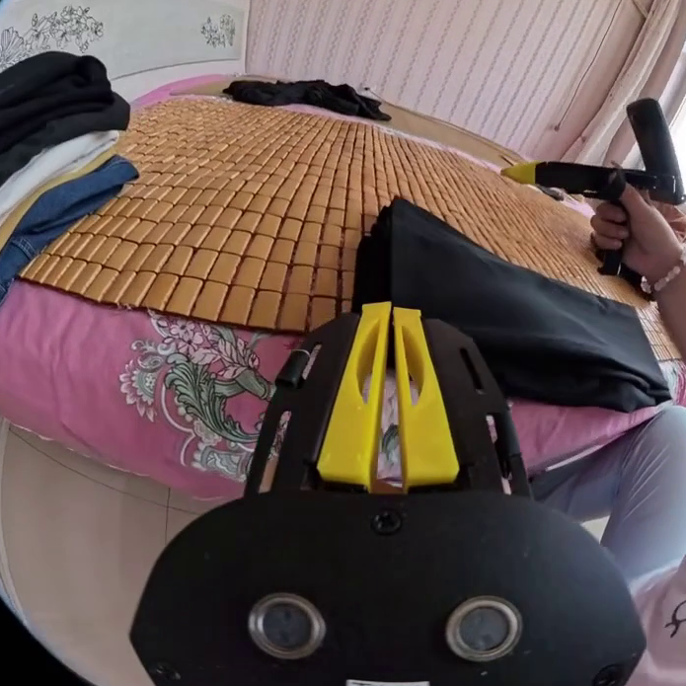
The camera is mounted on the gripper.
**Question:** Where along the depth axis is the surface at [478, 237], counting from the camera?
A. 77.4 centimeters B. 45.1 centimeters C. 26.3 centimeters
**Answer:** B

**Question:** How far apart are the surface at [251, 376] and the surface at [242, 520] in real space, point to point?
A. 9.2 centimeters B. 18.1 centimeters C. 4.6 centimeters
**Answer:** B

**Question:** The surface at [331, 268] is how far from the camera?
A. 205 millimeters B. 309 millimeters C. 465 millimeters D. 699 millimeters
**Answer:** B

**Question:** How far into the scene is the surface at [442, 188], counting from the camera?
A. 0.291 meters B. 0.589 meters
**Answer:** B

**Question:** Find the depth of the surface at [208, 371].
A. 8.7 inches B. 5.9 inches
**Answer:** A

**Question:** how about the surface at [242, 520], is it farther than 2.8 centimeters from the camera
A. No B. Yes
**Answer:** B

